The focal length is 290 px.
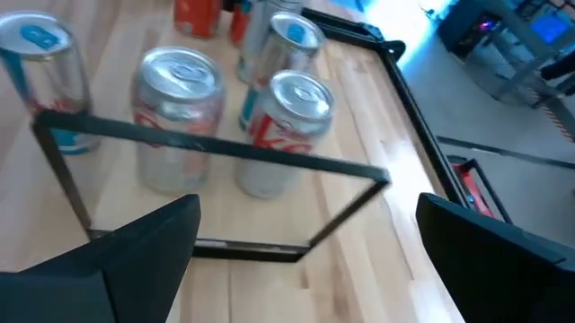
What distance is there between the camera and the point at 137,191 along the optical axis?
0.256 m

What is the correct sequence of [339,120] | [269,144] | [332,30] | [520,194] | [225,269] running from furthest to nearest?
[520,194]
[332,30]
[339,120]
[225,269]
[269,144]

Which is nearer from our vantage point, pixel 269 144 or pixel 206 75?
pixel 206 75

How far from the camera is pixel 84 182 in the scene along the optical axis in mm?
207

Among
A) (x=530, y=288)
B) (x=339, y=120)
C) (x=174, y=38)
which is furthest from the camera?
(x=339, y=120)

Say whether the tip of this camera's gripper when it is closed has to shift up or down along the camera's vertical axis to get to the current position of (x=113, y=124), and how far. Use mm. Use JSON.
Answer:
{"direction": "up", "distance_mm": 39}

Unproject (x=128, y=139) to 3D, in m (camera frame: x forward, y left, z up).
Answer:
(0.157, 0.084, 0.012)

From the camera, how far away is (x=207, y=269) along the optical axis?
11.72 inches

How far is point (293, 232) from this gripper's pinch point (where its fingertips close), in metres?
0.205

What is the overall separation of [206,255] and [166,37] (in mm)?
356

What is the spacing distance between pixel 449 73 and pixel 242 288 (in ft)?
12.445

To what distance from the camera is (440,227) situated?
0.299 feet

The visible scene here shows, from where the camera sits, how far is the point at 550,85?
3473 mm

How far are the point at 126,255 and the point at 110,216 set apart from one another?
218 mm

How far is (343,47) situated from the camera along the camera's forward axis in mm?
728

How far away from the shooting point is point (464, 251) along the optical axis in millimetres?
81

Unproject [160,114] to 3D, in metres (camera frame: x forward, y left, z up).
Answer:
(0.196, 0.085, 0.032)

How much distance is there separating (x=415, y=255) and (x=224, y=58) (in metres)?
0.392

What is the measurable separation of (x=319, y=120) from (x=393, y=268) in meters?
0.242

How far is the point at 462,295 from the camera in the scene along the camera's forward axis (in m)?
0.083

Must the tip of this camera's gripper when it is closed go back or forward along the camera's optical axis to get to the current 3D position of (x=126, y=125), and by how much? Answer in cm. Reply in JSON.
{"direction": "forward", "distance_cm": 4.8}

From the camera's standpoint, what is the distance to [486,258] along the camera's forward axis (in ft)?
0.242

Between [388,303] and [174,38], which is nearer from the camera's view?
[388,303]

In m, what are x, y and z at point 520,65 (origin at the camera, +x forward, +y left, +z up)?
(3.731, -3.021, 1.237)

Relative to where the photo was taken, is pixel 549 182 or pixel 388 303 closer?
pixel 388 303

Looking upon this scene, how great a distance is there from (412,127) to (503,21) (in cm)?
399.3

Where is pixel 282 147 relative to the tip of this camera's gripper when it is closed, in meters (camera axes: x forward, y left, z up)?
(0.136, 0.014, 0.030)
